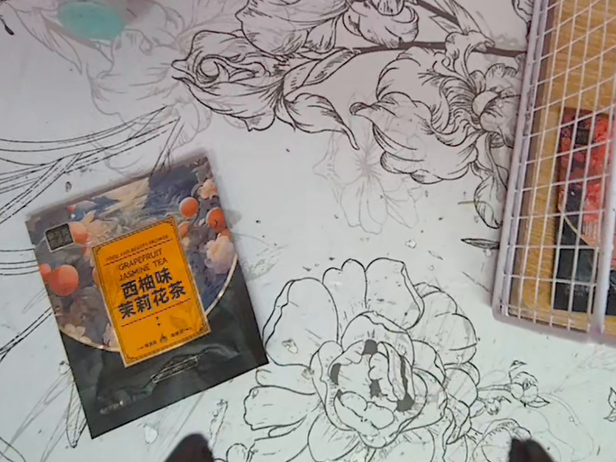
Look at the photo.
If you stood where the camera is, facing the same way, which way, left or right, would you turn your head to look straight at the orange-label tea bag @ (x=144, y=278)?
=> left
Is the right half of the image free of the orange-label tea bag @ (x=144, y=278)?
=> yes
